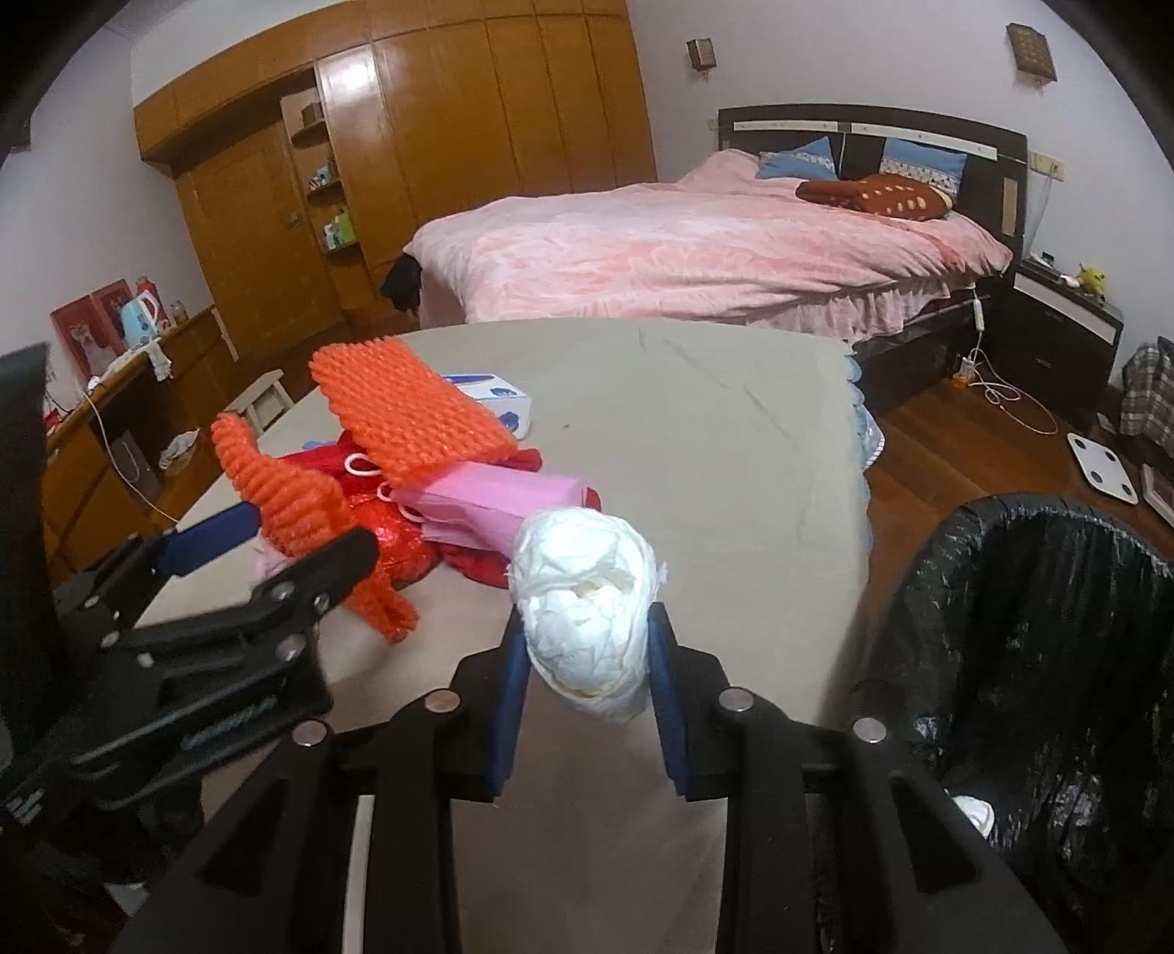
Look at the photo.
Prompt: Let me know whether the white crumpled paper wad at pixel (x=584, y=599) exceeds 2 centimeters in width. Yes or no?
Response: Yes.

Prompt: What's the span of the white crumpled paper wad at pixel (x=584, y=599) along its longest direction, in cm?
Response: 4.9 centimeters.

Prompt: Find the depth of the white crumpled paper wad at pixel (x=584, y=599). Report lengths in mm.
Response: 103 millimeters.

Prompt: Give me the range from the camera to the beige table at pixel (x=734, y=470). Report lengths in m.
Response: 0.245 meters.

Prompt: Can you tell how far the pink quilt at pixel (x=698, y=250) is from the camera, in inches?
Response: 25.8 inches.

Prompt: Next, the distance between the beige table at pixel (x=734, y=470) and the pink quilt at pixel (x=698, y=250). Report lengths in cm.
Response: 58.3 centimeters.

